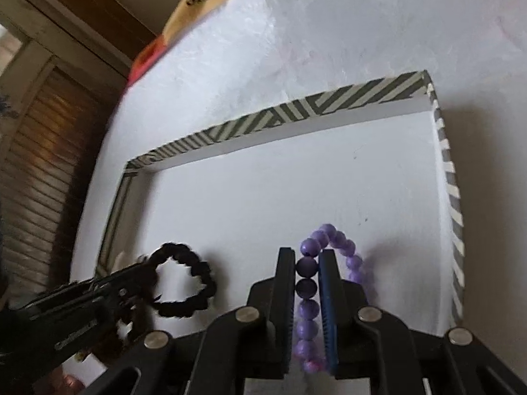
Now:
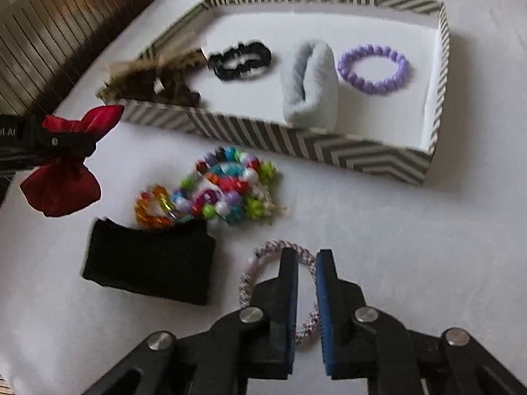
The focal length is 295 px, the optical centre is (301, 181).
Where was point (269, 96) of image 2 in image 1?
hidden
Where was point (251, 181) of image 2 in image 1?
out of view
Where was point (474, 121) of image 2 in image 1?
[517, 341]
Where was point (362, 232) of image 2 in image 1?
out of view
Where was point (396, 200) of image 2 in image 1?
out of view
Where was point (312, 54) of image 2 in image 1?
hidden
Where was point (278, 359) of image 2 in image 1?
on the gripper
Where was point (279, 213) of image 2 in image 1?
out of view
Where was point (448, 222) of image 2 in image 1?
out of view
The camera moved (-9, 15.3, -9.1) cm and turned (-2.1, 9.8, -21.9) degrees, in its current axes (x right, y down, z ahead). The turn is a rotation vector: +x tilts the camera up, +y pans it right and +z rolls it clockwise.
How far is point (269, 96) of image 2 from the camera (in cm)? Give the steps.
Same point in image 1: hidden, so can't triangulate
Depth ≈ 25.5 cm
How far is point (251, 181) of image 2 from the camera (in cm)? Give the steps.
Same point in image 1: out of view, so can't triangulate
Depth ≈ 18.6 cm
